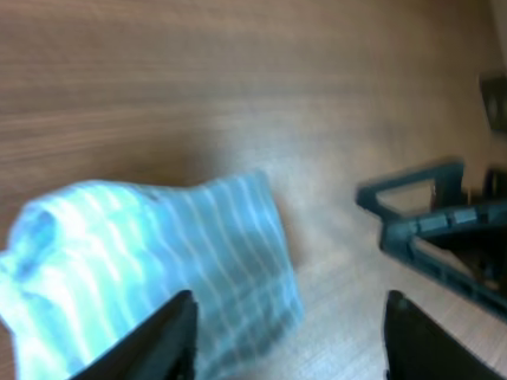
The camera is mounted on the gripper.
Operator check: the cloth at (118, 243) left or right of TCP?
Left
Please estimate how far the cloth at (118, 243) lies ahead of the gripper tips along its pointing axis. Report lengths in inches.
2.7 in
